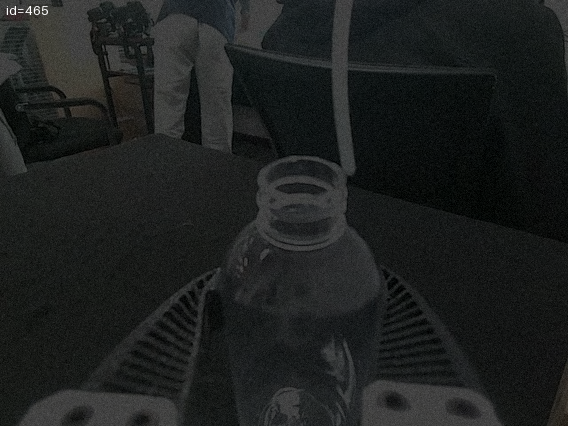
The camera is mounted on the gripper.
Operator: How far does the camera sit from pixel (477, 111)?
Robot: 64.0 cm
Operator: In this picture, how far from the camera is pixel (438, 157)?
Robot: 73.5 cm
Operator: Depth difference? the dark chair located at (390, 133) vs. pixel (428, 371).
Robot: 63.9 cm
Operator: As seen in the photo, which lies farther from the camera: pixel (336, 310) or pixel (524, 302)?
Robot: pixel (524, 302)
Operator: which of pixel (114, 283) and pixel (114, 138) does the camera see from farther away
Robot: pixel (114, 138)
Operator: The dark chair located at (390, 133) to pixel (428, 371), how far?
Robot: 68.3 cm
